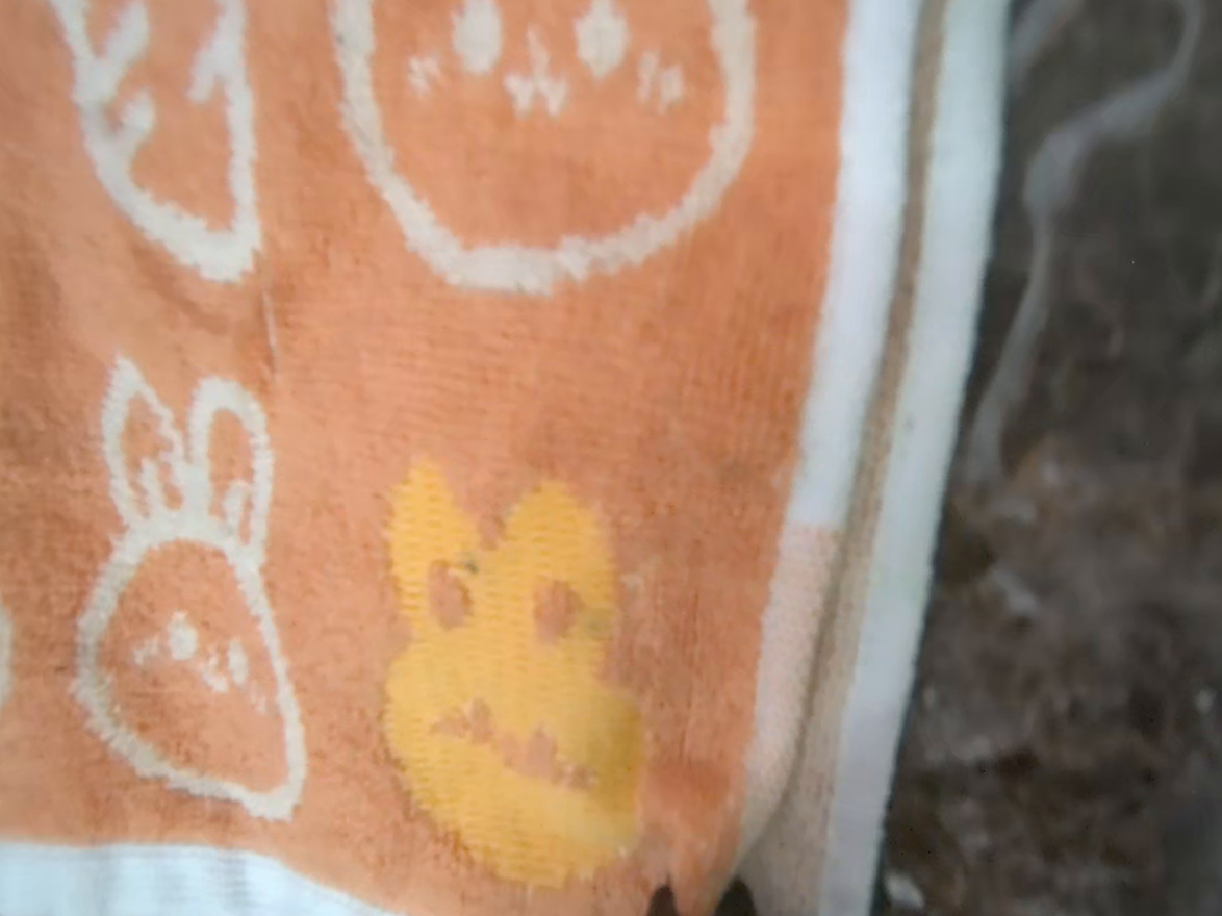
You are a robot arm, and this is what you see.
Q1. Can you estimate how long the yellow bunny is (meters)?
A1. about 0.053 metres

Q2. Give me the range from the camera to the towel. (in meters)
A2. about 0.090 metres

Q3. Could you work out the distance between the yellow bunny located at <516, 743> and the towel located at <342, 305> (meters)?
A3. about 0.059 metres

